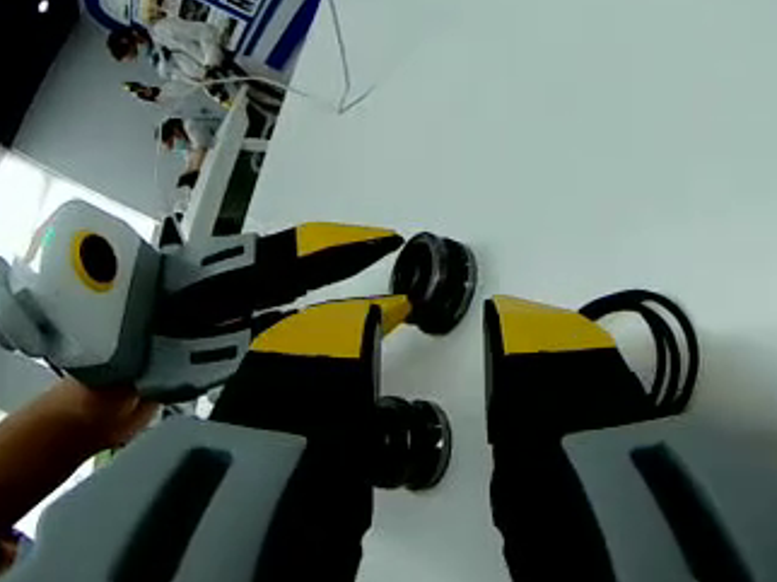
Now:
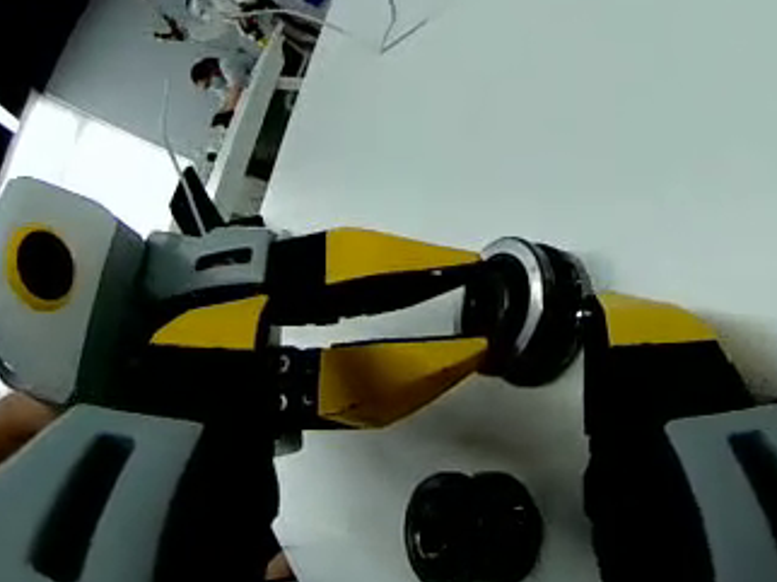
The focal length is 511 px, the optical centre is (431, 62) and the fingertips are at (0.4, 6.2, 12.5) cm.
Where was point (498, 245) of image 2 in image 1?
[417, 238]
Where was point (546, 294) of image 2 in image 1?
[442, 269]
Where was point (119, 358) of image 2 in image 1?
[149, 334]
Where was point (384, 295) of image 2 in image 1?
[338, 264]
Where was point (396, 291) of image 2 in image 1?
[345, 259]
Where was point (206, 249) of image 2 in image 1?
[207, 252]
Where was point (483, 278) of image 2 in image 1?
[407, 256]
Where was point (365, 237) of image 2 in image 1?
[325, 227]
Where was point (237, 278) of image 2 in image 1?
[234, 265]
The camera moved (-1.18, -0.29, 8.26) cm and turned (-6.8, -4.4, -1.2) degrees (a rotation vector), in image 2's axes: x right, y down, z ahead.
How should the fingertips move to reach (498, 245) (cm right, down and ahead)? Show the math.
Match in image 1: (417, 238)
Lens distortion: small
With the camera's turn undone = (417, 238) rotated by (6.8, 4.4, 1.2) degrees = (453, 173)
Shift in y = 173 − 245 = -72 px
Pixels from centre = 173 − 62 = 111 px
Depth = (focal length × move down − pixels from centre × move ahead) ÷ shift = (511 × (-0.29) − 111 × 8.26) ÷ (-72) = (-148.19 − 916.86) ÷ (-72) = -1065.05 ÷ (-72) = 14.8 cm
Right of the camera ≈ 2.0 cm
Down from the camera ≈ 5.5 cm
From the fingertips = (right, down, depth) − fingertips = (2.0, 5.5, 14.8) − (0.4, 6.2, 12.5) = (1.6, -0.7, 2.3) cm
Between the fingers? no
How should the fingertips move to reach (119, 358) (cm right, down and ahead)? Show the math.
Match in image 1: (149, 334)
Lens distortion: too large to triangulate
Depth by eye ≈ 13.2 cm
Right of the camera ≈ -11.0 cm
Down from the camera ≈ 10.4 cm
From the fingertips = (right, down, depth) − fingertips = (-11.0, 10.4, 13.2) − (0.4, 6.2, 12.5) = (-11.4, 4.2, 0.7) cm
Between the fingers? no
